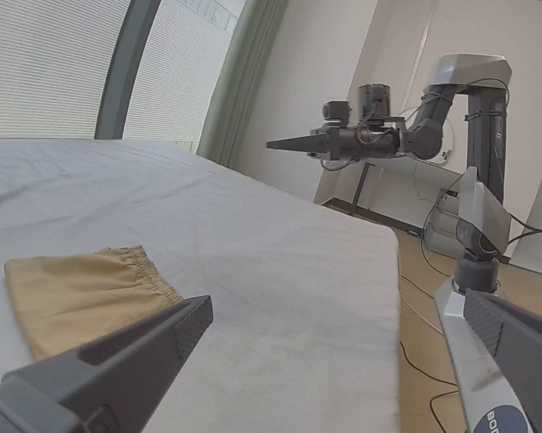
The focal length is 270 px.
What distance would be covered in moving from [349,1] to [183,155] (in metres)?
1.764

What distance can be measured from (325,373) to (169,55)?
68.71 inches

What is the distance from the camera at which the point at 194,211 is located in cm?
85.4

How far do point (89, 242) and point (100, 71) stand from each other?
1177mm

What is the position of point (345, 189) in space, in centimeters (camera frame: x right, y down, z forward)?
(76.2, -26.6, 269.3)

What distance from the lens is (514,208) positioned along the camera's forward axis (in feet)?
6.760

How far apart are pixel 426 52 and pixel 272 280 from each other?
277.5 centimetres

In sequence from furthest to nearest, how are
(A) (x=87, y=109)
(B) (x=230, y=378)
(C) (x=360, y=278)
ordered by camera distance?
1. (A) (x=87, y=109)
2. (C) (x=360, y=278)
3. (B) (x=230, y=378)

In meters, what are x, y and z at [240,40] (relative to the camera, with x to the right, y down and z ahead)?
(-0.265, -1.217, 1.672)

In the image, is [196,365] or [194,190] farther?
[194,190]

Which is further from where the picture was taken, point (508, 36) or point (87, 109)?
point (508, 36)

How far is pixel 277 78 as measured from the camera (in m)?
2.049

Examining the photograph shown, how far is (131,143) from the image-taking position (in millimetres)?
1356

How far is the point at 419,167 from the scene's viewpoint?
2.089 m

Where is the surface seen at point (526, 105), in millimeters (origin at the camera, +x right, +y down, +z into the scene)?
(2502, -1017, 1749)

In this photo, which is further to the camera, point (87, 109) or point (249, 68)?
point (249, 68)

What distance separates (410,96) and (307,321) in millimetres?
2603

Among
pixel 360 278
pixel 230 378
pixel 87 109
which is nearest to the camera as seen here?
pixel 230 378

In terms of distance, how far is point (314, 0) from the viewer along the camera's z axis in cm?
176.6

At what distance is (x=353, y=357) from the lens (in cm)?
45.4

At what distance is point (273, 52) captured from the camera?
6.589ft

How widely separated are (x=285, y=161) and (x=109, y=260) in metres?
1.857

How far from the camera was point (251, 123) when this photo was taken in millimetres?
2221
